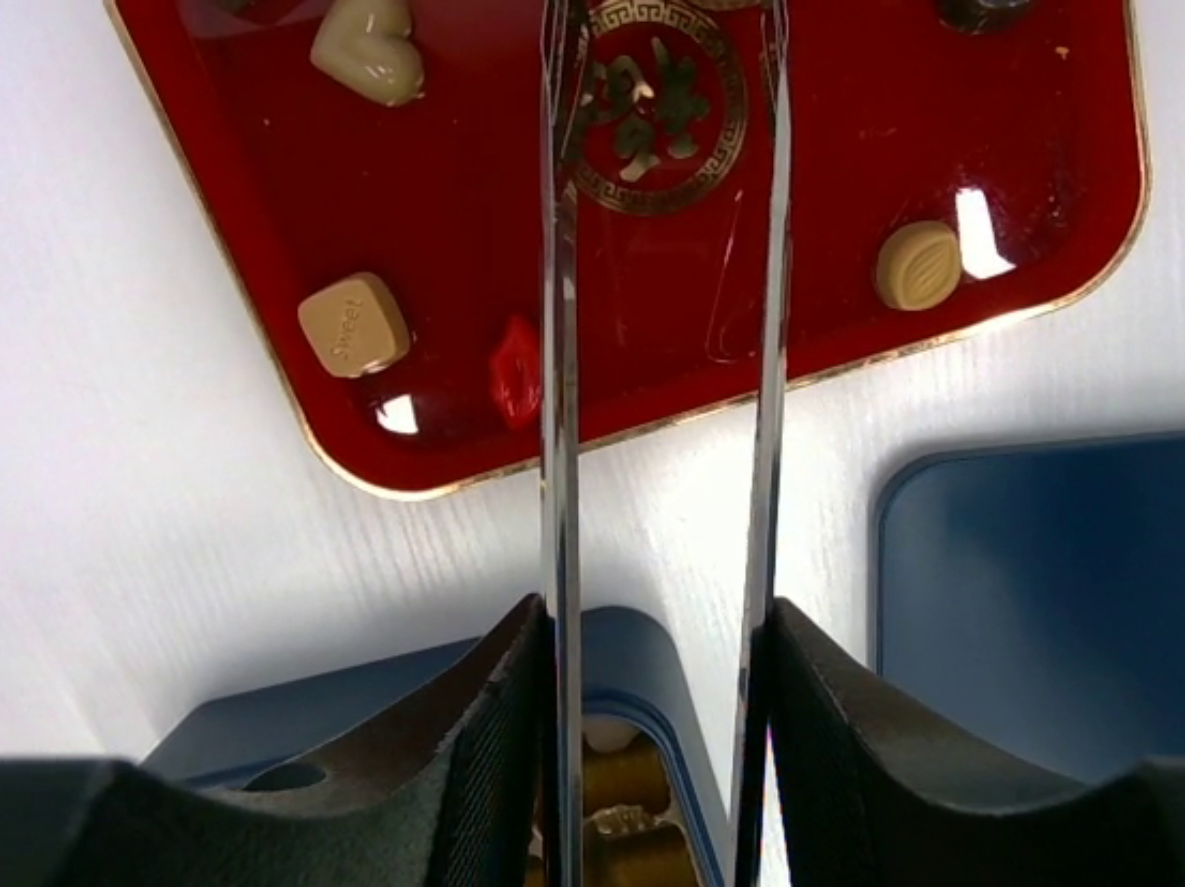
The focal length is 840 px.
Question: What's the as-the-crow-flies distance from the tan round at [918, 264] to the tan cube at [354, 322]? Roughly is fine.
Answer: About 157 mm

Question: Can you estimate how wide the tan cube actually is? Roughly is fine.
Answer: About 27 mm

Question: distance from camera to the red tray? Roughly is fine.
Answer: About 229 mm

